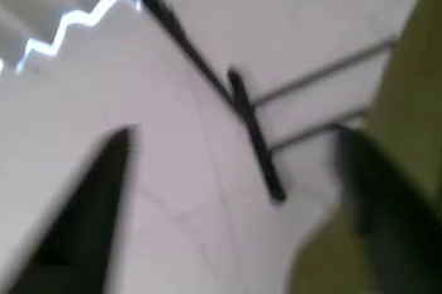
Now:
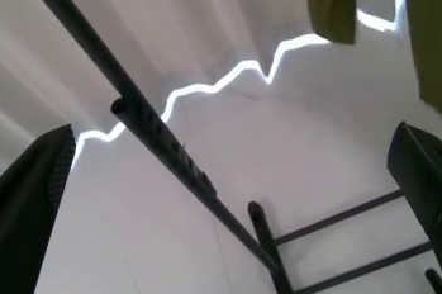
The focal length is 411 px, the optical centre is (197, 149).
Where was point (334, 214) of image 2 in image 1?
[310, 77]
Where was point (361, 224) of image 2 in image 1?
[334, 84]
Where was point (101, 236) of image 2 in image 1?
[90, 112]
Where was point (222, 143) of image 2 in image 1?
[203, 17]
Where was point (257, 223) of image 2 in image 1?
[236, 88]
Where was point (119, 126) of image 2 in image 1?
[102, 6]
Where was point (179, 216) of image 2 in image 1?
[162, 88]
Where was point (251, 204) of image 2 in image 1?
[231, 69]
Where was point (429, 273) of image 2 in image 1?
hidden
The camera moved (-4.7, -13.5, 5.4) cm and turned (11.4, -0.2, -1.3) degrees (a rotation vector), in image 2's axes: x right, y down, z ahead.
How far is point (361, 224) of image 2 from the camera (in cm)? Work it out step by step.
In image 1: (334, 84)
Lens distortion: small
With the camera's turn undone = (334, 84) rotated by (-11.4, 0.2, 1.3) degrees = (335, 169)
Disparity in y = 169 - 224 = -55 px
Pixels from centre = 169 - 149 = 20 px
Depth = (focal length * move down - pixels from centre * move ahead) / disparity = (411 * (-13.5) - 20 * 5.4) / (-55) = (-5548.5 - 108) / (-55) = -5656.5 / (-55) = 102.8 cm
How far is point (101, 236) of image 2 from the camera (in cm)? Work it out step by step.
In image 1: (90, 112)
Lens distortion: small
With the camera's turn undone = (90, 112) rotated by (-11.4, 0.2, 1.3) degrees = (91, 192)
Disparity in y = 192 - 236 = -44 px
Pixels from centre = 192 - 149 = 43 px
Depth = (focal length * move down - pixels from centre * move ahead) / disparity = (411 * (-13.5) - 43 * 5.4) / (-44) = (-5548.5 - 232.2) / (-44) = -5780.7 / (-44) = 131.4 cm
